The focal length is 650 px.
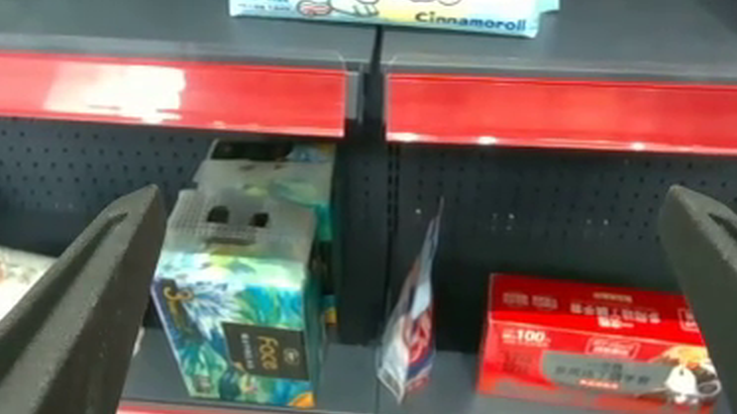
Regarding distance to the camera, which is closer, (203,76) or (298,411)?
(203,76)

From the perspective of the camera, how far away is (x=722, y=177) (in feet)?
2.49

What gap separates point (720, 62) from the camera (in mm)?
395

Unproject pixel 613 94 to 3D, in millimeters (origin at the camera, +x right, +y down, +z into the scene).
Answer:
(143, -65, 381)

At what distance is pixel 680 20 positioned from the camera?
438 millimetres

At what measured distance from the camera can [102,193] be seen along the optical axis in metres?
0.85

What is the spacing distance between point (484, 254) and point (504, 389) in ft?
0.69

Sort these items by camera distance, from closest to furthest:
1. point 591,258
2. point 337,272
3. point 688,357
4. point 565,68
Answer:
1. point 565,68
2. point 688,357
3. point 337,272
4. point 591,258

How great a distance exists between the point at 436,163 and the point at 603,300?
0.25m

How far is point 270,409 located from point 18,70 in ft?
1.33

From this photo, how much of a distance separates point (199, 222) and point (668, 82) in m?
0.39

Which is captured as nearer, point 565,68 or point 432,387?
point 565,68

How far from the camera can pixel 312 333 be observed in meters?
0.62

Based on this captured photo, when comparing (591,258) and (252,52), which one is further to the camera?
(591,258)

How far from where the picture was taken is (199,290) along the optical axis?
55.0cm

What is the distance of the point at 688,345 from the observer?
23.48 inches

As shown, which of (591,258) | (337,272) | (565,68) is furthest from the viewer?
(591,258)

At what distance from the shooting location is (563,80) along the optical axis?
383 millimetres

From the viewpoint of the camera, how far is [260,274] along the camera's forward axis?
545mm

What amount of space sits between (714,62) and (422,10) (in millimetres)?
179

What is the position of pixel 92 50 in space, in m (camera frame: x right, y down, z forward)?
(-0.167, -0.094, 0.397)

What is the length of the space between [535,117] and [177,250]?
1.076ft

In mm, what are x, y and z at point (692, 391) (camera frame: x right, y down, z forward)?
(320, 182, 631)
